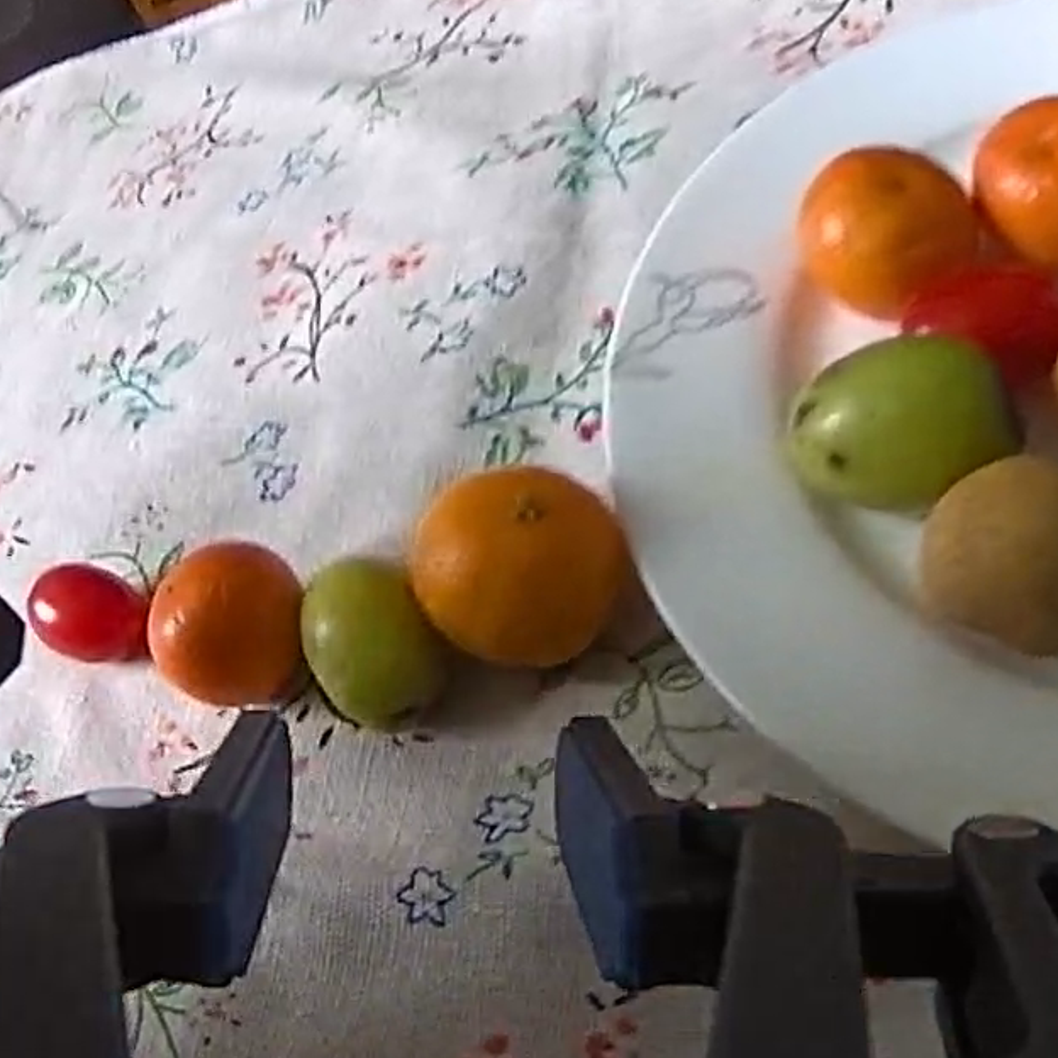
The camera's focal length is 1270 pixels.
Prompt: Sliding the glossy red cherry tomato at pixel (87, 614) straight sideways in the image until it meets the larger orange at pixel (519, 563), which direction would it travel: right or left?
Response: Right.

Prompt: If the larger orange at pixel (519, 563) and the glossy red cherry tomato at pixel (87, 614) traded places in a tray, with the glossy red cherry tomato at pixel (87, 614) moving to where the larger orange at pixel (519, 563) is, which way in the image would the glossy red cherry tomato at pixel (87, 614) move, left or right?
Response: Right.

